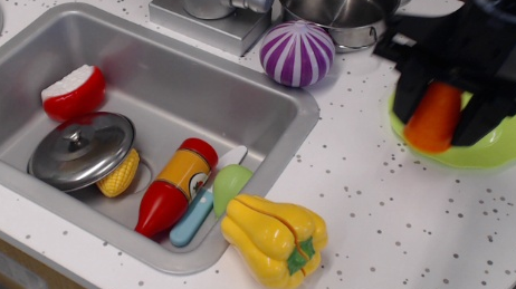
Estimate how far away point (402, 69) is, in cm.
39.0
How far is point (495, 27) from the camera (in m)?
0.35
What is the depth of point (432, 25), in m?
0.38
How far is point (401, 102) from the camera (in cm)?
40.9
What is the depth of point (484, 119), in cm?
39.1
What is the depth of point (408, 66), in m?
0.39
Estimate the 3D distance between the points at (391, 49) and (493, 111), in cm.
6.6
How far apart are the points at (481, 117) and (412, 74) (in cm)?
4.8
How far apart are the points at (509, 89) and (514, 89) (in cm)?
0.2
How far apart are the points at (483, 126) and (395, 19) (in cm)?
8.2
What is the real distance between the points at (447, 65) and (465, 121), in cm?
4.7
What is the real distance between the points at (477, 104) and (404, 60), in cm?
5.6
